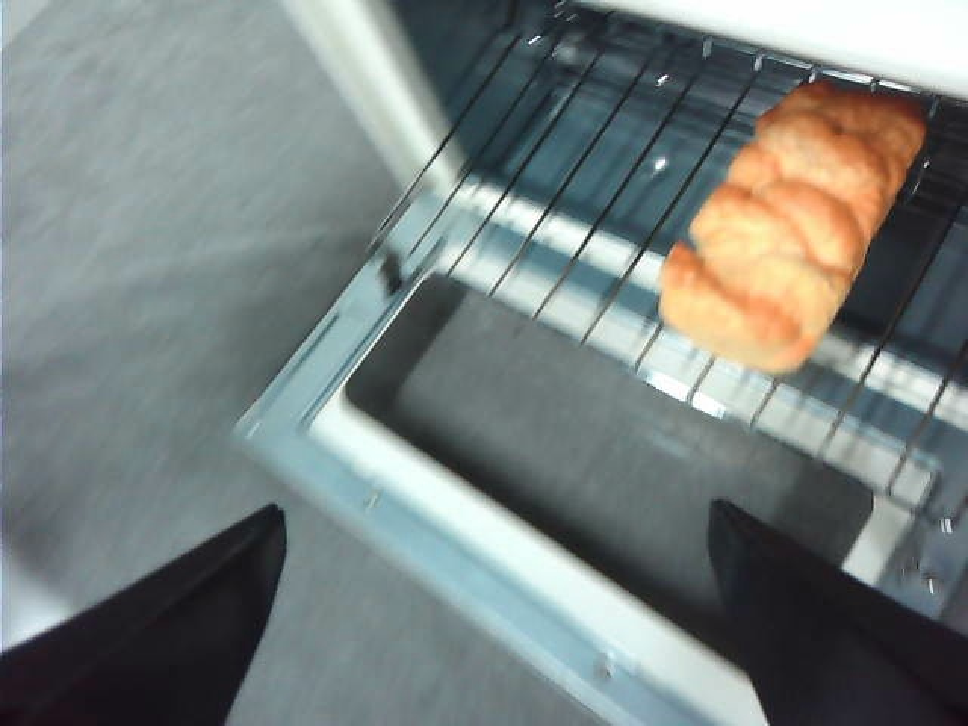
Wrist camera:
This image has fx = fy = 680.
### Please estimate the fingertips' distance from the bread at (794, 227). Reply in plain English.
About 149 mm.

